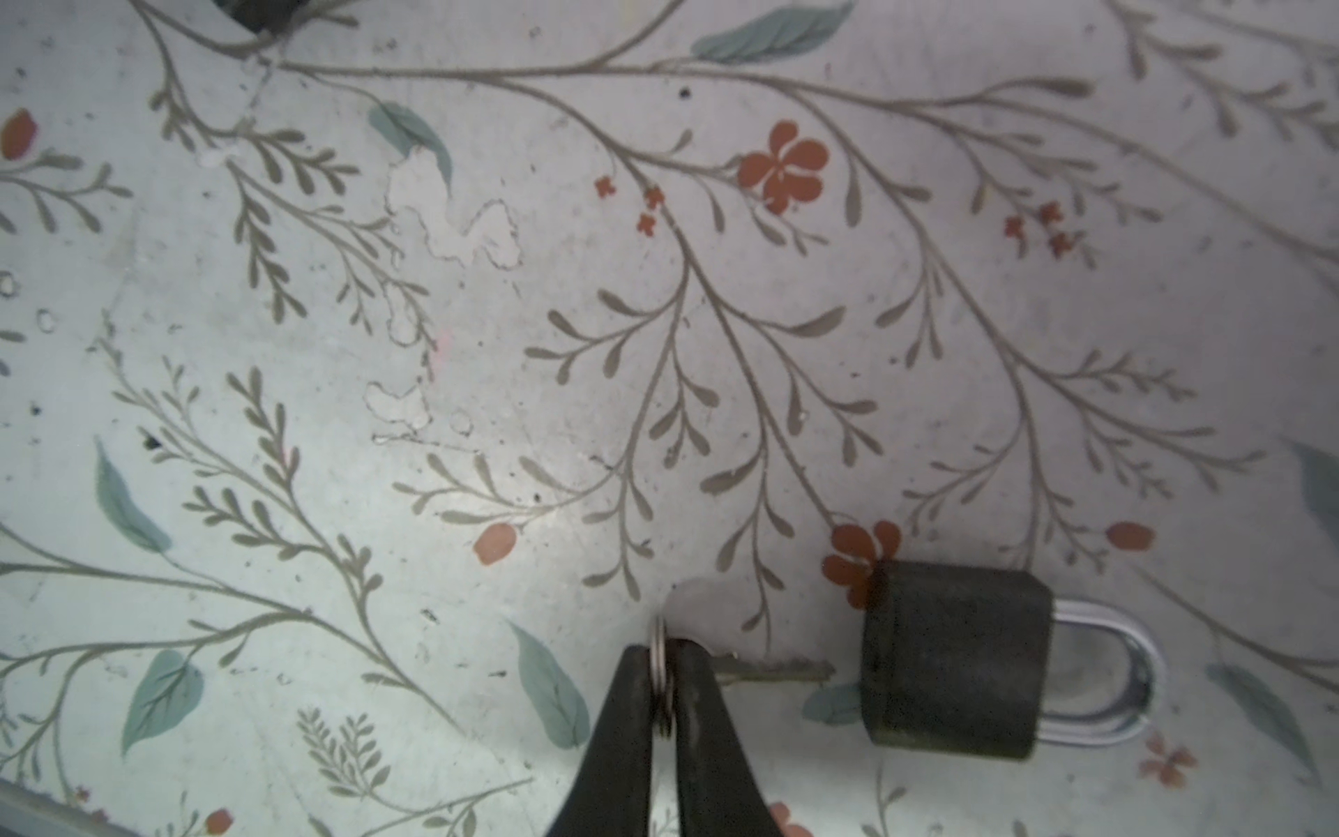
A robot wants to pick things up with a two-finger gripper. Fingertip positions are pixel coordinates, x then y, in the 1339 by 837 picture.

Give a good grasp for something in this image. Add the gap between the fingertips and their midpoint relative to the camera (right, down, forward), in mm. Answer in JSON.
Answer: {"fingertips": [[808, 629], [1073, 656]], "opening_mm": 50, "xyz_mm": [54, 43, 92]}

